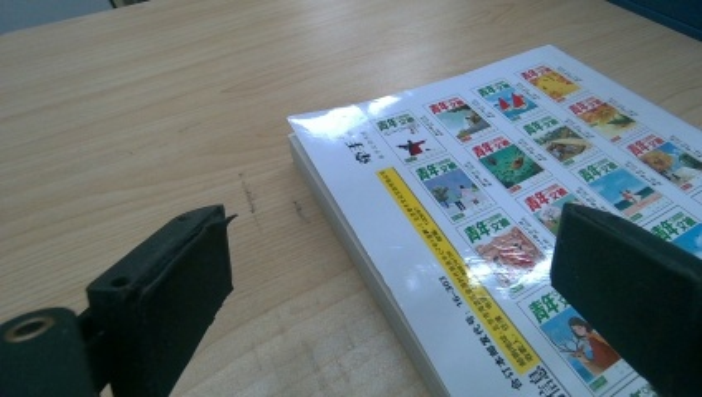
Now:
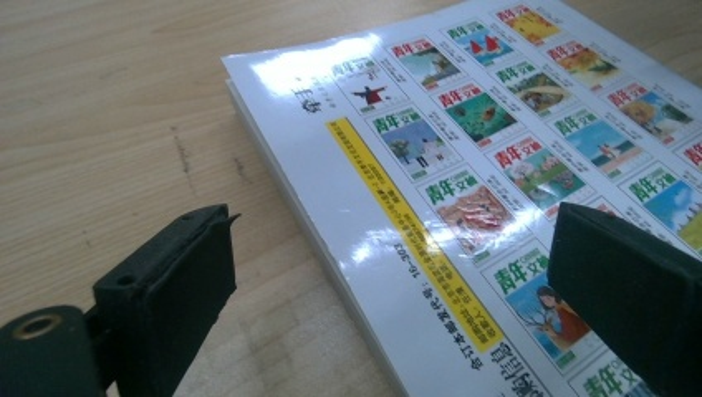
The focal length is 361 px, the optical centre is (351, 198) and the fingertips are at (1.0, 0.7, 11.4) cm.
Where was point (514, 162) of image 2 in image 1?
[543, 206]
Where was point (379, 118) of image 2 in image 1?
[421, 167]
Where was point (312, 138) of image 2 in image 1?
[364, 184]
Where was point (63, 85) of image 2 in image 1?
[150, 138]
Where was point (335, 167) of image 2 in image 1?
[385, 210]
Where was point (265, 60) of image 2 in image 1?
[321, 117]
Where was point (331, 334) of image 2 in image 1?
[383, 357]
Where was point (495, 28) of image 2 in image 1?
[520, 87]
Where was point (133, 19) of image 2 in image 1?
[204, 81]
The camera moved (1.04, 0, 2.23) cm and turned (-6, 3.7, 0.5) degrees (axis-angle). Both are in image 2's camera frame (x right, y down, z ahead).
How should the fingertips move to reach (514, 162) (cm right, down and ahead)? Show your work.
Match in image 1: (543, 206)
Lens distortion: small
Corrected for the turn = (543, 206) rotated by (6, -3.7, -0.5) degrees = (515, 167)
Disparity in y = 167 - 162 = 5 px, too small to triangulate
Depth by eye ≈ 13.8 cm
Right of the camera = (x - centre x) * depth / focal length = (514 - 351) * 13.8 / 361 = 6.2 cm
Down from the camera = (y - centre y) * depth / focal length = (162 - 198) * 13.8 / 361 = -1.4 cm
Offset = (right, down, depth) - fingertips = (6.2, -1.4, 13.8) - (1.0, 0.7, 11.4) = (5.2, -2.1, 2.4) cm
Between the fingers? no
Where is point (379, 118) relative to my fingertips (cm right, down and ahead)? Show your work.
Match in image 1: (421, 167)
Lens distortion: small
Corrected for the turn = (421, 167) rotated by (6, -3.7, -0.5) degrees = (397, 128)
Disparity in x = 397 - 379 = 18 px
Pixels from centre = 397 - 351 = 46 px
Depth = (focal length * move right - pixels from centre * move ahead) / disparity = (361 * 1.04 - 46 * 2.23) / 18 = (375.44 - 102.58) / 18 = 272.86 / 18 = 15.2 cm
Right of the camera = (x - centre x) * depth / focal length = (379 - 351) * 15.2 / 361 = 1.2 cm
Down from the camera = (y - centre y) * depth / focal length = (118 - 198) * 15.2 / 361 = -3.4 cm
Offset = (right, down, depth) - fingertips = (1.2, -3.4, 15.2) - (1.0, 0.7, 11.4) = (0.2, -4.1, 3.8) cm
Between the fingers? no
